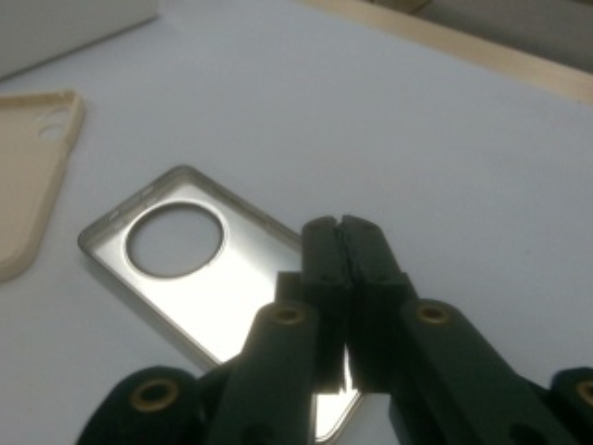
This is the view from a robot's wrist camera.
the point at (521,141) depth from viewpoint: 27.9 cm.
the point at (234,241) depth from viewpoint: 22.5 cm.
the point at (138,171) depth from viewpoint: 26.3 cm.
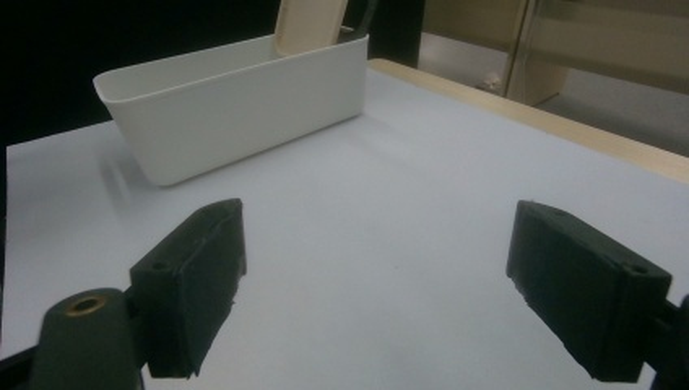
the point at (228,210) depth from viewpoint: 9.0 cm.
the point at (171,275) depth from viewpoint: 6.2 cm.
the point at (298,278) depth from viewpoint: 25.0 cm.
